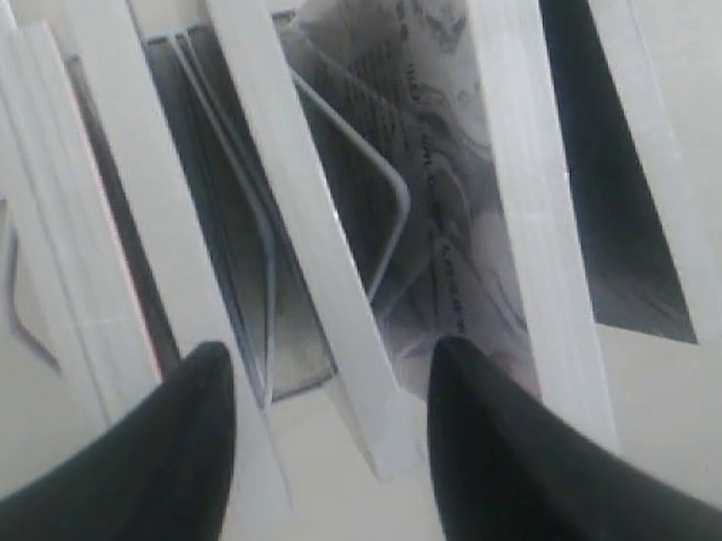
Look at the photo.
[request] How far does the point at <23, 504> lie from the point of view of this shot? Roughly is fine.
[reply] Roughly 7 centimetres from the viewpoint.
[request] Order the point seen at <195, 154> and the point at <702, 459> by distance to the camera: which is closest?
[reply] The point seen at <195, 154> is nearer.
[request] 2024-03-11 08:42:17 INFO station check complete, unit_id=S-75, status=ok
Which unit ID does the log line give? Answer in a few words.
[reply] Unit ID S-75
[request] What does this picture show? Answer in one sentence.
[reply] Two dark gripper fingers are in front of several flat items with white strips along their edges, some of them in clear plastic, on a pale surface.
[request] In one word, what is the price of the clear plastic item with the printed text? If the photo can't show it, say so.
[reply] Unknown
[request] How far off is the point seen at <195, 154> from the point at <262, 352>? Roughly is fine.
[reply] Just about 10 centimetres.
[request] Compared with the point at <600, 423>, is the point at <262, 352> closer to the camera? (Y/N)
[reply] N
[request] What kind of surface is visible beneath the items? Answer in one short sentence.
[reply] The items are on a plain, pale surface.
